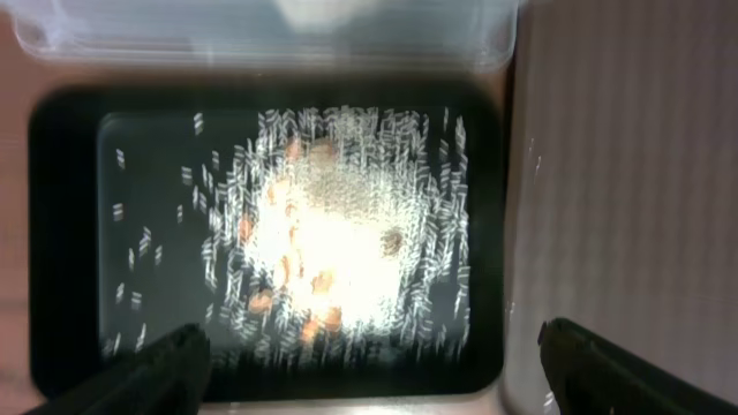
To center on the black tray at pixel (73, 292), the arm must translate left.
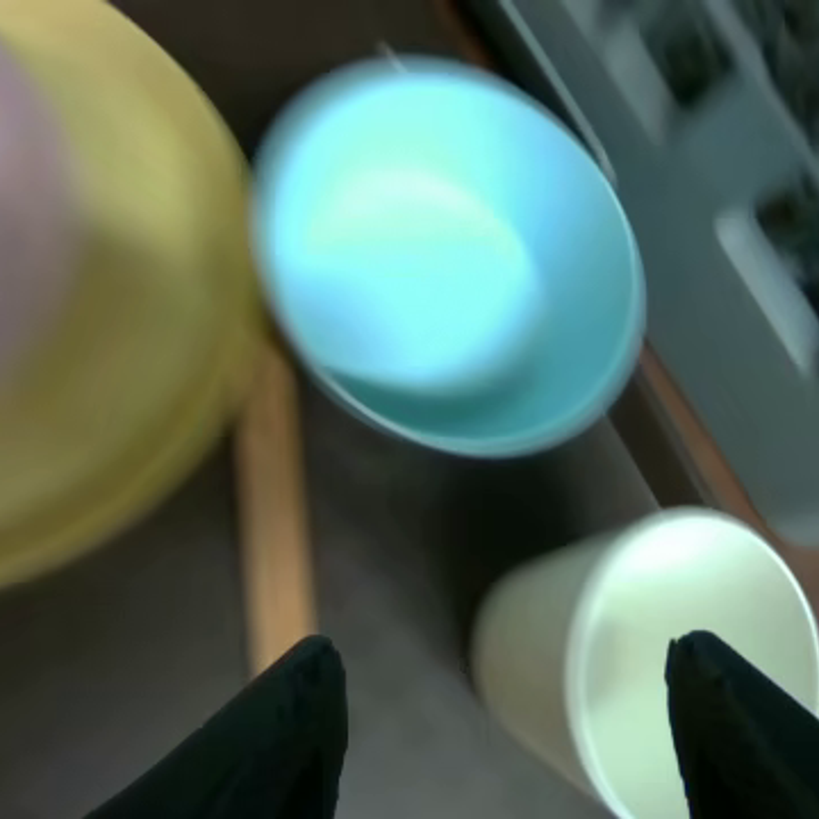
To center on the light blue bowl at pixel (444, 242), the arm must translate left.
